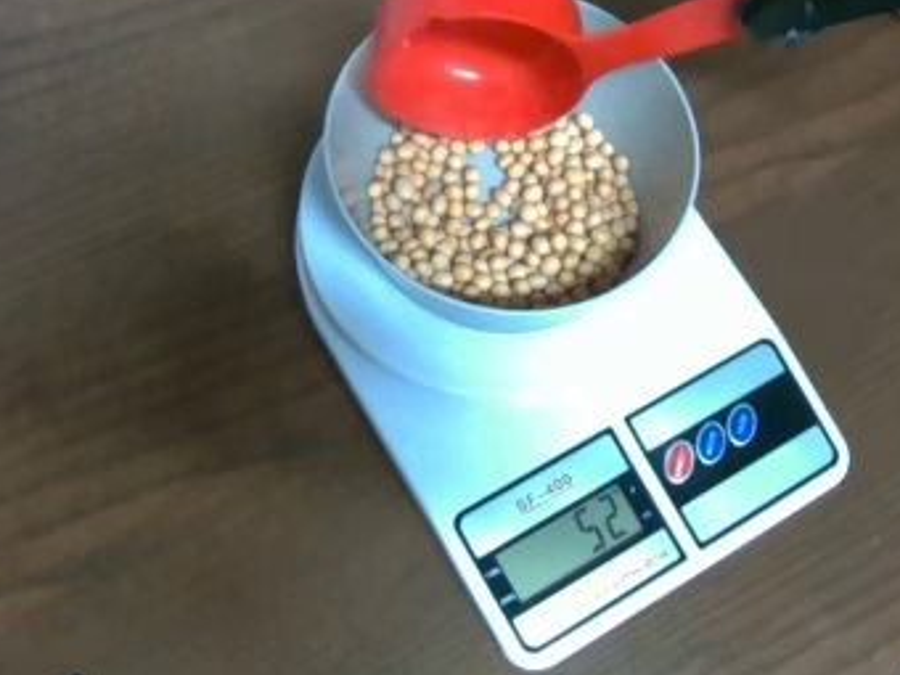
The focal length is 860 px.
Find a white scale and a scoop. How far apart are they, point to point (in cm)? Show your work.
White scale: pixel (610, 440), depth ~ 31.3 cm
Scoop: pixel (488, 56), depth ~ 25.8 cm
Difference across the image ~ 12.3 cm
Depth difference = 31.3 - 25.8 = 5.5 cm
Distance = sqrt(difference across the image**2 + depth difference**2) = sqrt(12.3**2 + 5.5**2) = 13.5 cm
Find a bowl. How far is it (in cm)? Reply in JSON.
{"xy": [633, 104], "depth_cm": 30.0}
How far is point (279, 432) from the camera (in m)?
0.323
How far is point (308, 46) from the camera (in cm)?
36.8
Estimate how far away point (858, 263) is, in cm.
36.6
